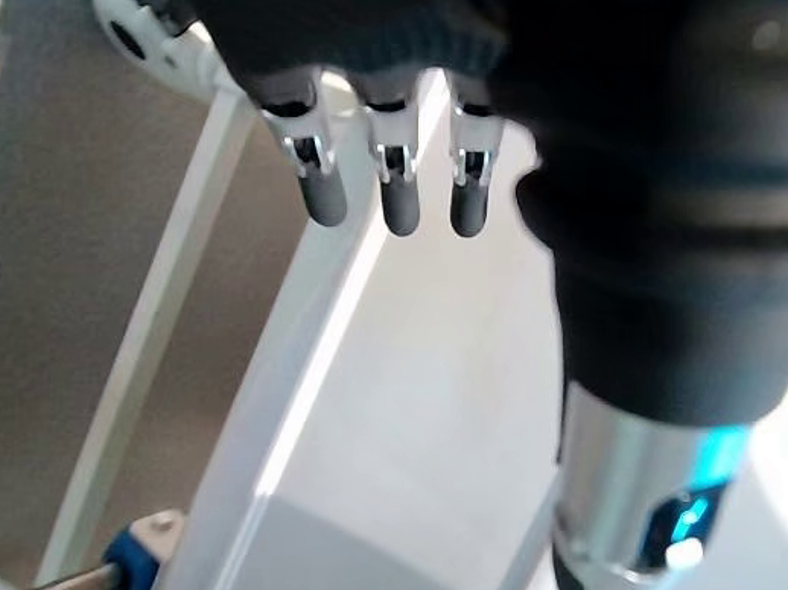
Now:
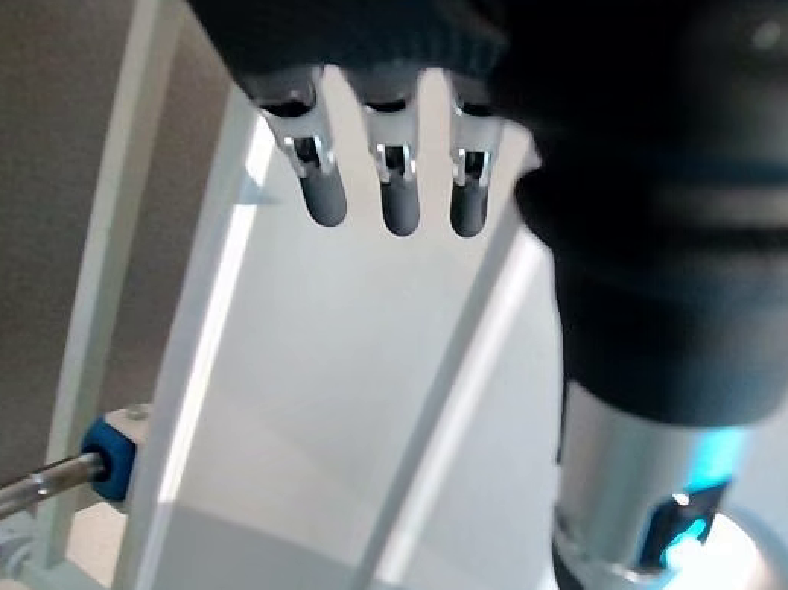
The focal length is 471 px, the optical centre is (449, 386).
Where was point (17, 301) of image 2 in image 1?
[48, 379]
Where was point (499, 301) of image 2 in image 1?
hidden
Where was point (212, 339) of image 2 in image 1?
[269, 485]
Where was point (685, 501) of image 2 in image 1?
on the gripper
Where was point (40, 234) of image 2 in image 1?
[83, 317]
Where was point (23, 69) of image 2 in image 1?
[94, 168]
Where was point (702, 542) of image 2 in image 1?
on the gripper
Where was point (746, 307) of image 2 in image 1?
on the gripper
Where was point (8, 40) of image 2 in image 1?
[84, 141]
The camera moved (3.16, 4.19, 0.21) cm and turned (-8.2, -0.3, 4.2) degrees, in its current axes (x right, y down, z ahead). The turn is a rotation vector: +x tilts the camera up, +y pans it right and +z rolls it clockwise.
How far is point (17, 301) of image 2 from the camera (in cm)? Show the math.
In image 1: (48, 379)
Lens distortion: small
Corrected for the turn = (48, 379) rotated by (8.2, 0.3, -4.2) degrees = (47, 341)
Shift in y = 341 - 301 = 40 px
Pixels from centre = 341 - 386 = -45 px
Depth = (focal length * move down - pixels from centre * move ahead) / shift = (471 * 4.19 - (-45) * 0.21) / 40 = (1973.49 - (-9.45)) / 40 = 1982.94 / 40 = 49.6 cm
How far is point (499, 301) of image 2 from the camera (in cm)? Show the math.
In image 1: hidden, so can't triangulate
Depth by eye ≈ 17.3 cm
